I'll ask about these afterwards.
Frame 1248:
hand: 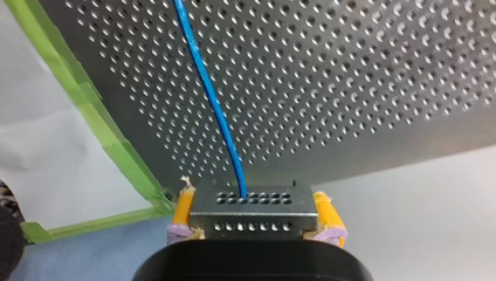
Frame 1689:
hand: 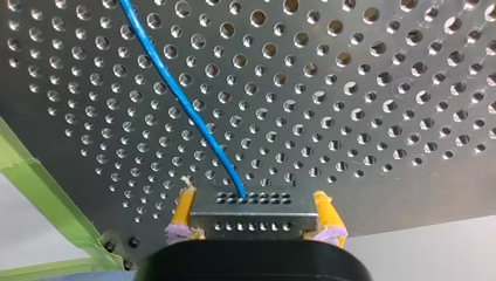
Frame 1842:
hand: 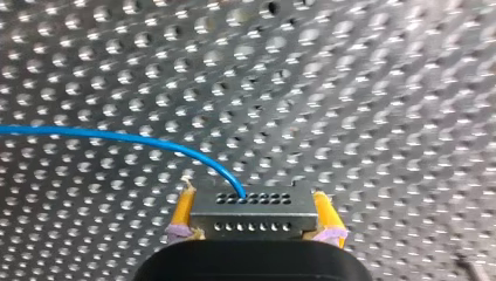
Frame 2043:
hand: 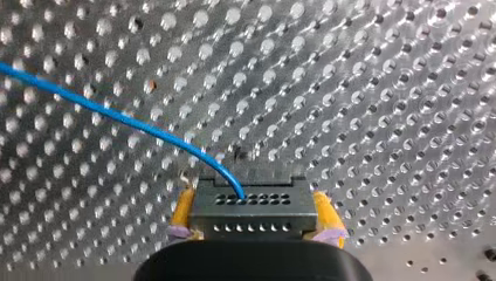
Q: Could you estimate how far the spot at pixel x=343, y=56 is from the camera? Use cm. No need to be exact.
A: Estimated at 23 cm.
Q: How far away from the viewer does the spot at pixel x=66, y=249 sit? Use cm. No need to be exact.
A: About 30 cm.
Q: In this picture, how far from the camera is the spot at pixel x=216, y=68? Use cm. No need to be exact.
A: Roughly 23 cm from the viewpoint.
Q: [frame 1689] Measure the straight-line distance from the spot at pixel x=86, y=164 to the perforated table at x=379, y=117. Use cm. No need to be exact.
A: Roughly 23 cm.
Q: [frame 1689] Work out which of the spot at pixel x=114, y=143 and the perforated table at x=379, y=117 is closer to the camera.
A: The perforated table at x=379, y=117 is closer.
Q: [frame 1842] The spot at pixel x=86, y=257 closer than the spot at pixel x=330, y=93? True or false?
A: false
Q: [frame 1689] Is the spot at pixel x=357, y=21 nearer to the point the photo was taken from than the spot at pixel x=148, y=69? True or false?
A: true
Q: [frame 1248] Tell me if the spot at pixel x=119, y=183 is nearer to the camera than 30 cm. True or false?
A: false
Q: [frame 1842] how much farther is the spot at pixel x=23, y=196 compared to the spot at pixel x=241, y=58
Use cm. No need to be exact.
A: Looks like 7 cm.
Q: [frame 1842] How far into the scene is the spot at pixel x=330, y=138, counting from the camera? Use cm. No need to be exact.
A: Its depth is about 24 cm.
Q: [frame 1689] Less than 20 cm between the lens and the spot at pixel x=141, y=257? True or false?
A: false
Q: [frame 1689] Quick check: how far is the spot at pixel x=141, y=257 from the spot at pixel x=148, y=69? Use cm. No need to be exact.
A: It comes to 21 cm.
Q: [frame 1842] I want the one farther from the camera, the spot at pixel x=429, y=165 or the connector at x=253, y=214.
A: The spot at pixel x=429, y=165 is further.
